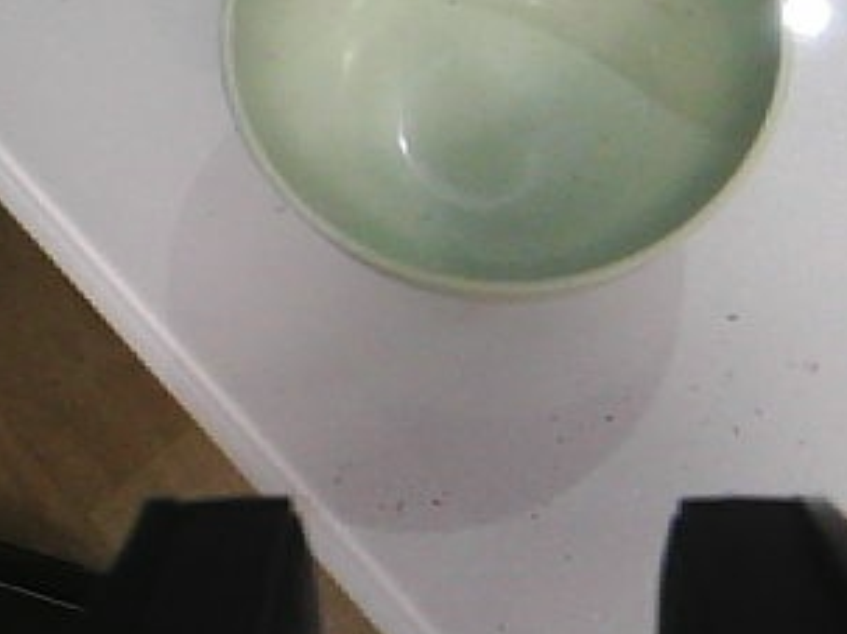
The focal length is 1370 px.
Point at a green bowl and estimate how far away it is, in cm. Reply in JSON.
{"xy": [507, 34], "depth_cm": 37.1}
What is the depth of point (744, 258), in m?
0.36
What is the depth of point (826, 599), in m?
0.10
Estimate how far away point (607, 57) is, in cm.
36.5
